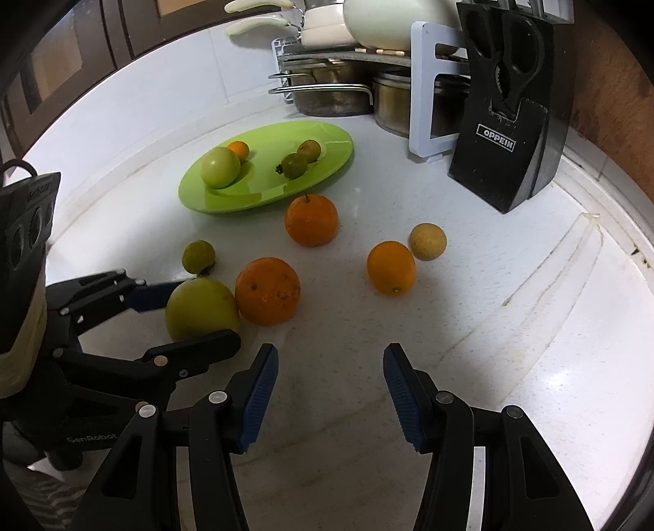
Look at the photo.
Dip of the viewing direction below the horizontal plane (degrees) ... 51 degrees
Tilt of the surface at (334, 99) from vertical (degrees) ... 8 degrees
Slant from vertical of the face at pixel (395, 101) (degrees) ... 4 degrees
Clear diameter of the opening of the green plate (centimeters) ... 19.9cm
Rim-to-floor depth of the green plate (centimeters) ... 1.6cm
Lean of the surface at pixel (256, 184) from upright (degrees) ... 87 degrees
